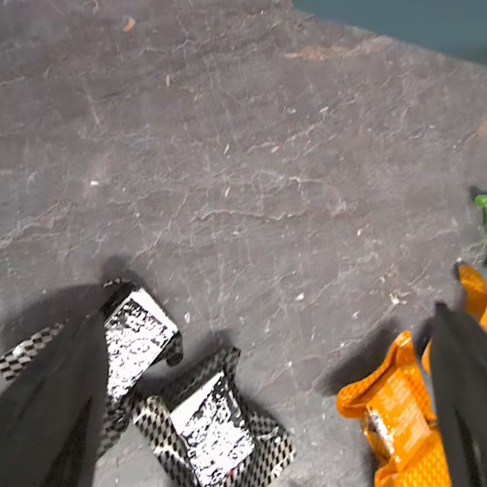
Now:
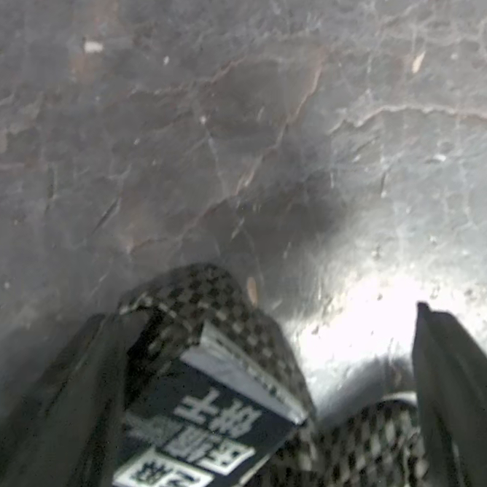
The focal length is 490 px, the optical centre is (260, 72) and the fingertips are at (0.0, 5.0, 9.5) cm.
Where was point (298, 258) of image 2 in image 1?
[176, 279]
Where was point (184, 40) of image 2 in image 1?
[132, 181]
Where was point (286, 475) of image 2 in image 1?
[168, 386]
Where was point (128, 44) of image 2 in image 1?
[108, 182]
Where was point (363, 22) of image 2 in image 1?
[204, 175]
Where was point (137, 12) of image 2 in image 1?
[113, 169]
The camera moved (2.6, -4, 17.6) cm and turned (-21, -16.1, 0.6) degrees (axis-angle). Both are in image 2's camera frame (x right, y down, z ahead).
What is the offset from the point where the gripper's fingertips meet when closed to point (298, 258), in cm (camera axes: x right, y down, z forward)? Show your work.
In image 1: (176, 279)
Lens distortion: small
Corrected for the turn = (176, 279) rotated by (21, 16.1, -0.6) degrees = (318, 87)
Shift in y = 87 - 258 = -171 px
Pixels from centre = 87 - 72 = 15 px
Depth = (focal length · move down - pixels from centre · move ahead) / shift = (490 · (-4) - 15 · 17.6) / (-171) = (-1960 - 264) / (-171) = -2224 / (-171) = 13.0 cm
Right of the camera ≈ 1.0 cm
Down from the camera ≈ 4.6 cm
Offset = (right, down, depth) - fingertips = (1.0, 4.6, 13.0) - (0.0, 5.0, 9.5) = (1.0, -0.4, 3.5) cm
Between the fingers? no
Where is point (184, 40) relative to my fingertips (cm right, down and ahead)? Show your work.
In image 1: (132, 181)
Lens distortion: small
Corrected for the turn = (132, 181) rotated by (21, 16.1, -0.6) degrees = (275, -2)
Shift in x = 275 - 184 = 91 px
Pixels from centre = 275 - 260 = 15 px
Depth = (focal length · move right - pixels from centre · move ahead) / shift = (490 · 2.6 - 15 · 17.6) / 91 = (1274 - 264) / 91 = 1010 / 91 = 11.1 cm
Right of the camera = (x - centre x) · depth / focal length = (184 - 260) · 11.1 / 490 = -1.7 cm
Down from the camera = (y - centre y) · depth / focal length = (40 - 72) · 11.1 / 490 = -0.7 cm
Offset = (right, down, depth) - fingertips = (-1.7, -0.7, 11.1) - (0.0, 5.0, 9.5) = (-1.7, -5.7, 1.6) cm
Between the fingers? no
